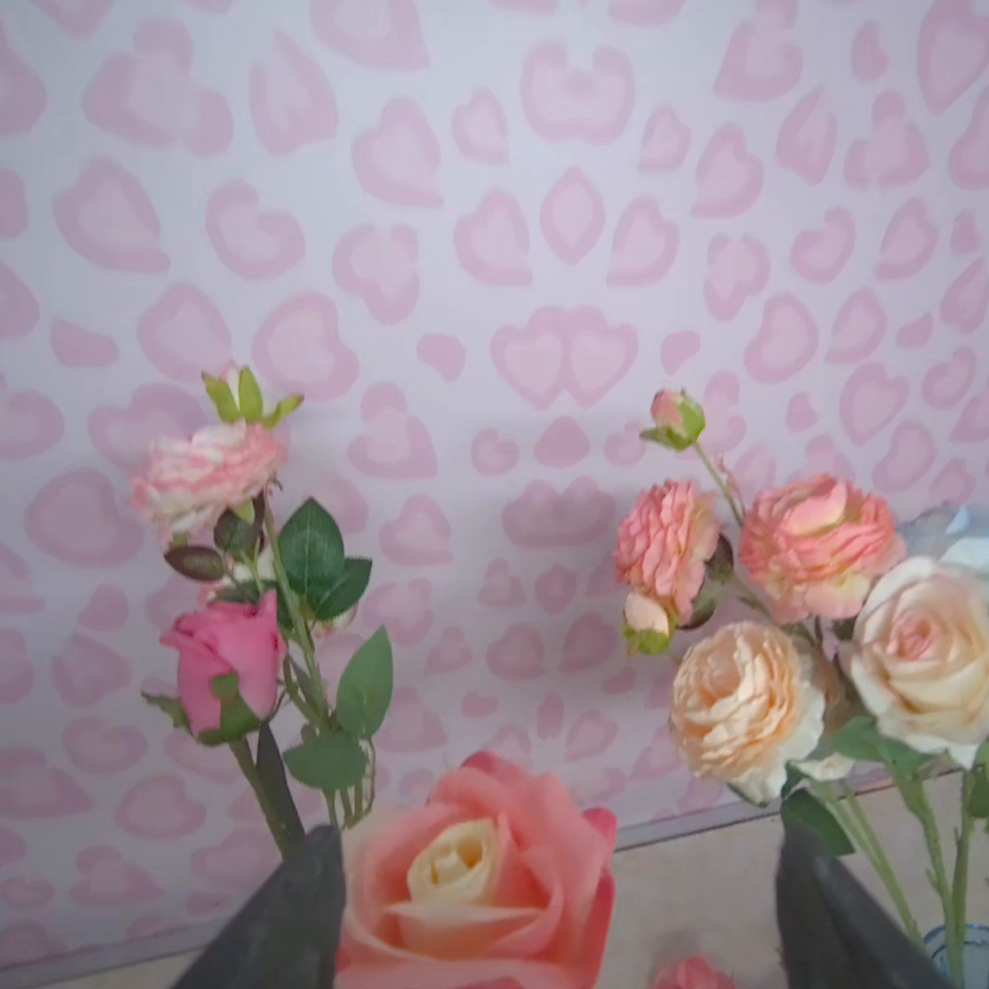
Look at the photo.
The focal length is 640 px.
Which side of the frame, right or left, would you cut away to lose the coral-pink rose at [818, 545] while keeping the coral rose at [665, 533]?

right

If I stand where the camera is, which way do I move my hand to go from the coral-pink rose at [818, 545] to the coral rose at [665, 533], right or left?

left

